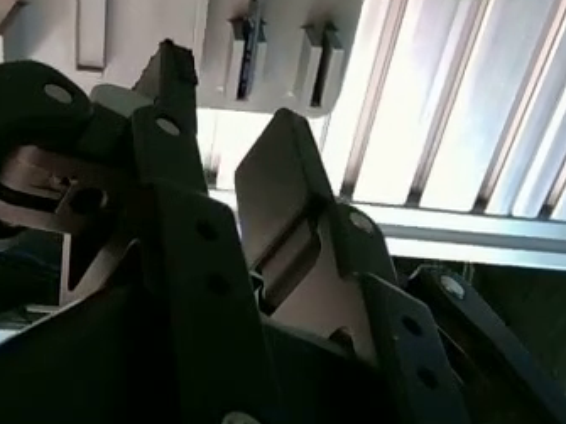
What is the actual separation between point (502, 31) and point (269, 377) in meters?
0.308

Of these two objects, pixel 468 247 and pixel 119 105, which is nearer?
pixel 119 105

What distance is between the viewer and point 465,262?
136.8cm

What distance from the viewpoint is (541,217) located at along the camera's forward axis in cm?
42.0

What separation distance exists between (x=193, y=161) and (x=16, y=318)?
1.220m

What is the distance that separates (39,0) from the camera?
29.9 cm

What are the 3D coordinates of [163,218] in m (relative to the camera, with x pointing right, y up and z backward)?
(-0.017, -0.001, -0.091)

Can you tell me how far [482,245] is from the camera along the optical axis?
1.396 feet

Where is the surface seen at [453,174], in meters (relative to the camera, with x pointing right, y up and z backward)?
(0.094, 0.022, -0.394)

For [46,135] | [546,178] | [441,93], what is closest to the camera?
[46,135]

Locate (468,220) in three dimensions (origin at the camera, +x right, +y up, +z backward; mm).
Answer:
(107, -4, -413)

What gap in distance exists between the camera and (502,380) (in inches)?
4.49

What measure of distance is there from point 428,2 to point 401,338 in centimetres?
26.8

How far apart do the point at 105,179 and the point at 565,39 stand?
308mm

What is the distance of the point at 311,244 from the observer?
0.421 ft

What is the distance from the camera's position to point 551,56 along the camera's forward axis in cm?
35.5

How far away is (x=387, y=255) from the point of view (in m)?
0.126

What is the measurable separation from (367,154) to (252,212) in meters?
0.240

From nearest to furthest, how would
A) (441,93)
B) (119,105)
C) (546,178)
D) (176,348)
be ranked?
(176,348) → (119,105) → (441,93) → (546,178)

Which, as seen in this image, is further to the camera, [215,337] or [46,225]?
[46,225]

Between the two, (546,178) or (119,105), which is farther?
(546,178)

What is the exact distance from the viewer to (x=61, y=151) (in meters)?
0.101

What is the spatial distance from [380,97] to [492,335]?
0.252 m
